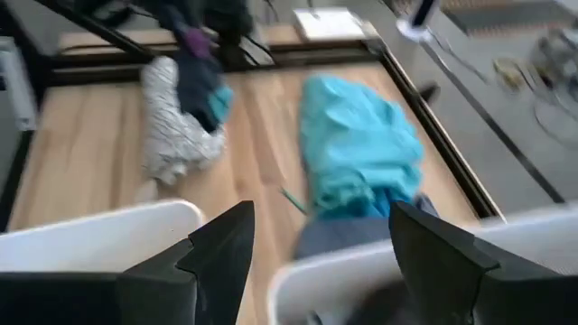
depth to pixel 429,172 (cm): 54.7
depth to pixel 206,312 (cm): 6.3
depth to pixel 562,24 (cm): 289.4
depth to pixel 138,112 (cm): 54.8
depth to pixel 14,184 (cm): 43.9
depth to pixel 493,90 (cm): 219.9
